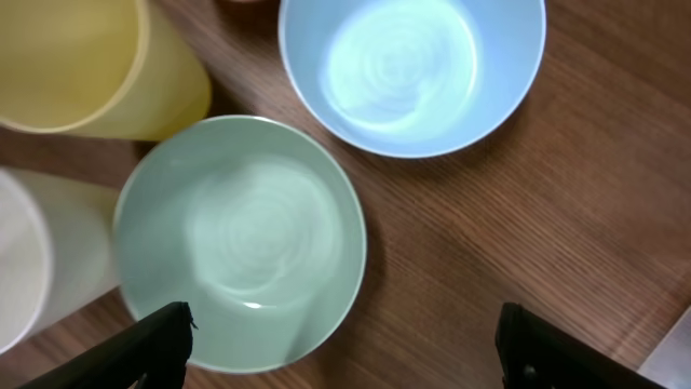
Out of the light blue bowl at pixel (409, 70) and the pale green bowl at pixel (243, 243), the one positioned farther from the gripper's fingertips is the light blue bowl.
the way the yellow cup at pixel (75, 65) has to move sideways to be horizontally centred in the shot: right.
Horizontal move in the image needed to bring the cream cup at pixel (38, 265) to the light blue bowl at pixel (409, 70): right.
toward the cream cup at pixel (38, 265), the camera-relative depth direction for the pale green bowl at pixel (243, 243): closer
Sliding the yellow cup at pixel (75, 65) over to the cream cup at pixel (38, 265) would move it in the image in this vertical direction: down.
